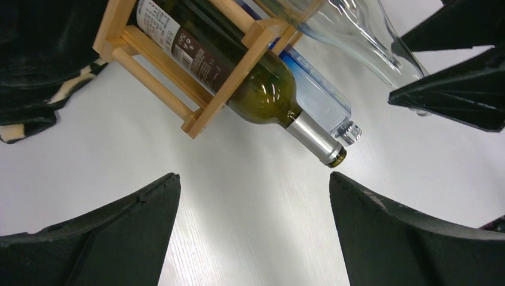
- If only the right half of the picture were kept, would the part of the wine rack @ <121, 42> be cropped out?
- yes
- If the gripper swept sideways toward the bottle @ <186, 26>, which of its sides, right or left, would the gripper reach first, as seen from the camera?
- right
